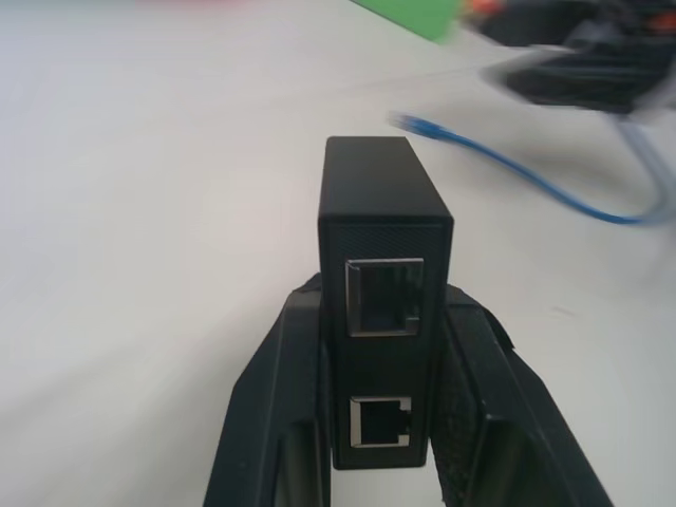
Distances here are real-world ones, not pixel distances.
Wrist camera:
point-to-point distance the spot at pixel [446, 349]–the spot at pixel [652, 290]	9.6 in
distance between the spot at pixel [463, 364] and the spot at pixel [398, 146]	2.1 in
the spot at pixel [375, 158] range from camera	3.5 in
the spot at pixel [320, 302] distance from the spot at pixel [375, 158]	1.3 in
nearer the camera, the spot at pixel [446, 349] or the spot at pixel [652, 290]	The spot at pixel [446, 349]
